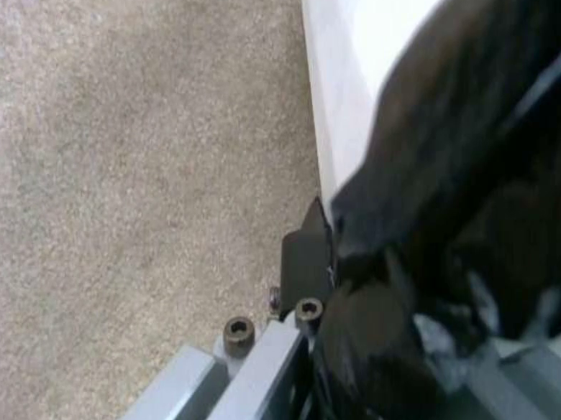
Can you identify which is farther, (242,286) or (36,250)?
(242,286)

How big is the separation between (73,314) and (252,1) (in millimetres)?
209

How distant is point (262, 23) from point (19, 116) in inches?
6.64

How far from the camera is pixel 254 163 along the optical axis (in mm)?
270

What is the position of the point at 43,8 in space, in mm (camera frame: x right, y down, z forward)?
(-146, -93, 226)

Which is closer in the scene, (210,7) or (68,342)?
(68,342)

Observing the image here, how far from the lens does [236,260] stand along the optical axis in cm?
26.3

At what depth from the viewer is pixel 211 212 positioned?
0.258 metres

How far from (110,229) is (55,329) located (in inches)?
2.22

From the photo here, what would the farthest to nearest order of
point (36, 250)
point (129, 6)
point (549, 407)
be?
point (129, 6)
point (36, 250)
point (549, 407)

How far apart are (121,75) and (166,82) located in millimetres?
28

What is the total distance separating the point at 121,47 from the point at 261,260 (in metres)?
0.146

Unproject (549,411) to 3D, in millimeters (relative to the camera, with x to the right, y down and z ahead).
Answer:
(55, 31, 67)

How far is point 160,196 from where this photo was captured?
24.6 centimetres

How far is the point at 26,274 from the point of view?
21.9 centimetres

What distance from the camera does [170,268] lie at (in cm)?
24.7

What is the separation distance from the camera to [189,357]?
7.8 centimetres

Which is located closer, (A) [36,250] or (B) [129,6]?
(A) [36,250]

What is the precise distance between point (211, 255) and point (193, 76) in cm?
9.7

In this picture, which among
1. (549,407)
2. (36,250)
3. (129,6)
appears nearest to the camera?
(549,407)

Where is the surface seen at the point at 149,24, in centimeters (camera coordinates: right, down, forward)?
(-9.0, -9.5, 24.7)

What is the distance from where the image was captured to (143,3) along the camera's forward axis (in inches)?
9.70

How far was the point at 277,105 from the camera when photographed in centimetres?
27.8
